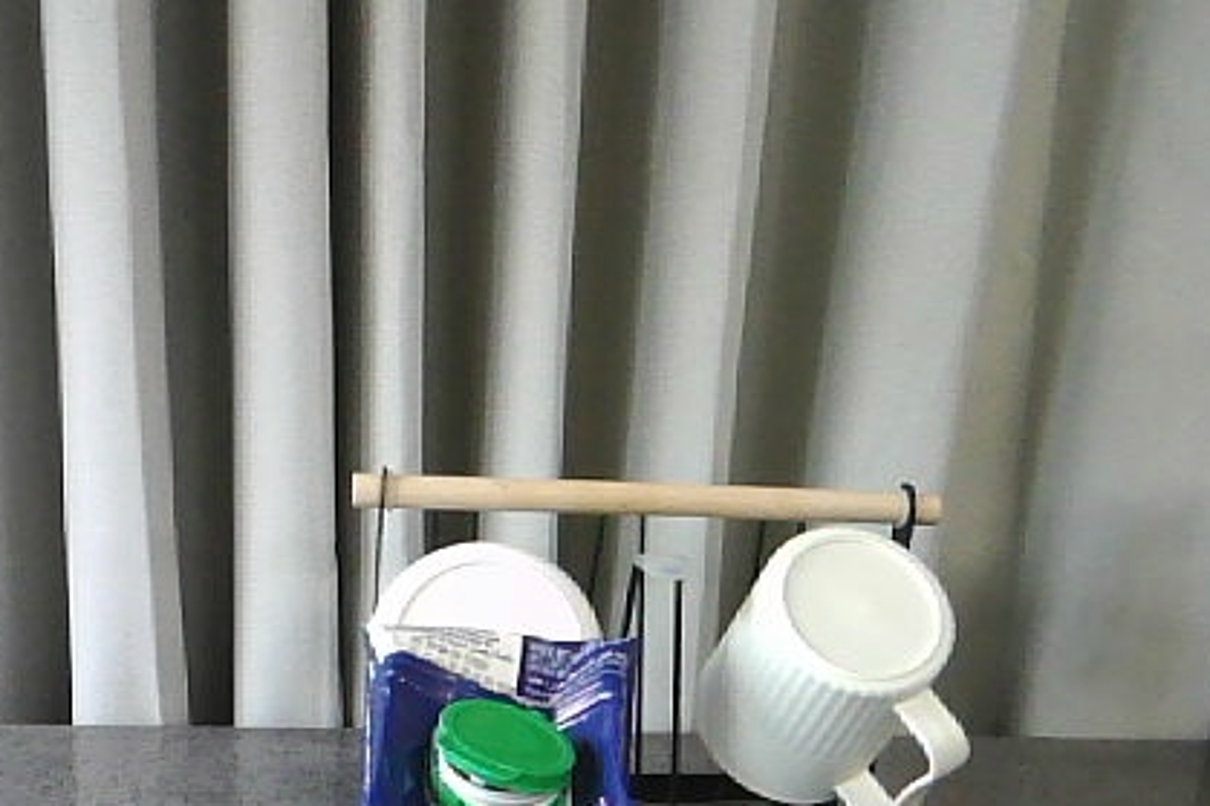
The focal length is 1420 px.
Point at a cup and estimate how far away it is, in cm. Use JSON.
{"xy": [836, 645], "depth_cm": 53.1}
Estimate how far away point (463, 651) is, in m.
0.330
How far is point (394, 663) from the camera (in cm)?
31.7
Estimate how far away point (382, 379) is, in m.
0.704
